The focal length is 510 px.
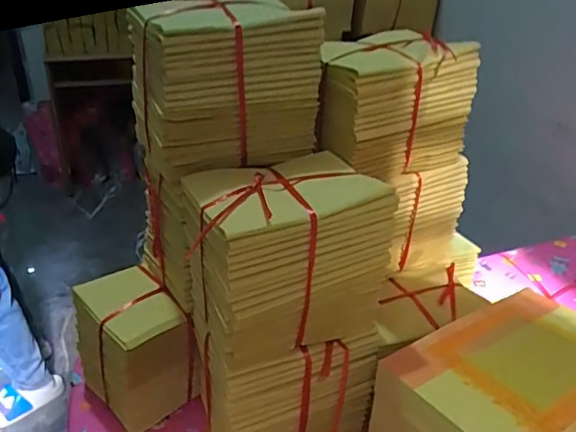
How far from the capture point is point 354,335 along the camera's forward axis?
1.629 ft

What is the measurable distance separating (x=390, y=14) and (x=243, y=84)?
36.05 inches

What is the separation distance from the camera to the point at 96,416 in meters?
0.598

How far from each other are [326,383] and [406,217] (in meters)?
0.212

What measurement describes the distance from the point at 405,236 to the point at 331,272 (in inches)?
7.68

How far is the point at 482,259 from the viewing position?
90.5cm

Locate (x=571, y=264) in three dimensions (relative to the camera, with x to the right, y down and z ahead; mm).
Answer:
(507, 87, 907)

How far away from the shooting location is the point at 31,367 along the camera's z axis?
1518 mm

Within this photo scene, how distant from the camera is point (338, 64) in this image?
1.622ft

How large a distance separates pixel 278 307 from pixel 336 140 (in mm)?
182

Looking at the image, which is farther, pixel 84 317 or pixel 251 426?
pixel 84 317

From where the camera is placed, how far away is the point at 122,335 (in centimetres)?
51.6

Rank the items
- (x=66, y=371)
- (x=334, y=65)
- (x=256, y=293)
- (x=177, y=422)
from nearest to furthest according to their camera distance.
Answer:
1. (x=256, y=293)
2. (x=334, y=65)
3. (x=177, y=422)
4. (x=66, y=371)

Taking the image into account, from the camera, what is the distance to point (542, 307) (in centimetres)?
54.3

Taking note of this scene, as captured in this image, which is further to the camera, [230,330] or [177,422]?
[177,422]

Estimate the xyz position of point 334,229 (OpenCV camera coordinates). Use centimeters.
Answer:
(3.9, 1.1, 42.7)

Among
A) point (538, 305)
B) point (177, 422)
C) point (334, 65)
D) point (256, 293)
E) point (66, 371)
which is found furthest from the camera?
point (66, 371)

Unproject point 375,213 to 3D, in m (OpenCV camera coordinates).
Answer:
(0.076, -0.002, 0.441)

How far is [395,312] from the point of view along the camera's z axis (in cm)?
57.7

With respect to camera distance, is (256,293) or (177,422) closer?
(256,293)

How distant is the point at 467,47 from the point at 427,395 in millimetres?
344

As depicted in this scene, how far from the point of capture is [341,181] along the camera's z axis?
47.8cm

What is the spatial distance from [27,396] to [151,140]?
4.393 ft
